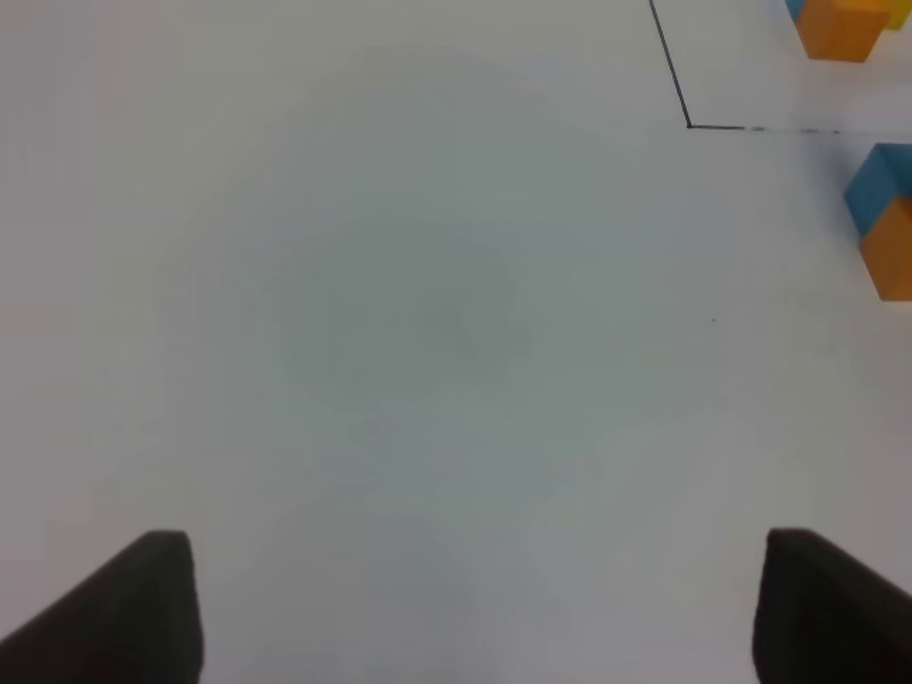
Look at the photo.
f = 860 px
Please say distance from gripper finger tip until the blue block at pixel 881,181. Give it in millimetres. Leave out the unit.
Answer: 435
